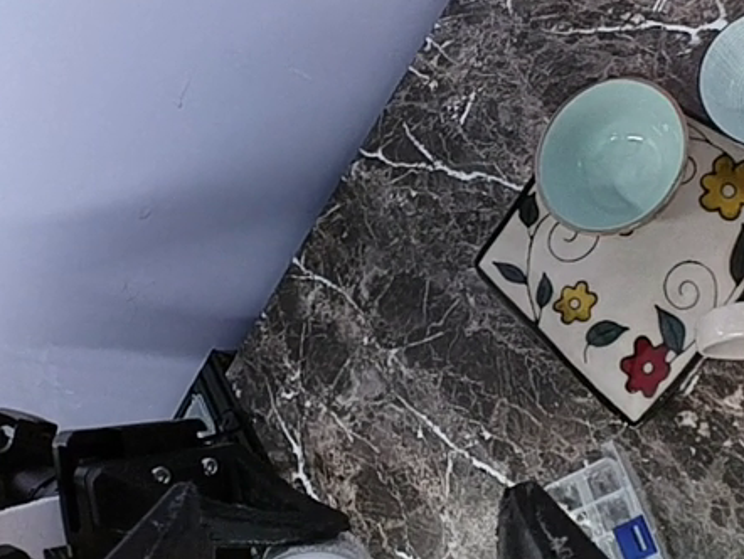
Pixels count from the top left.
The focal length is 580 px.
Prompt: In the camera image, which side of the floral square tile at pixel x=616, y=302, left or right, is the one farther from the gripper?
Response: Right.

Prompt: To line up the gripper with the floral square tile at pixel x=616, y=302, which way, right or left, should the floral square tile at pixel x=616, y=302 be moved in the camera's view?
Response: Left.

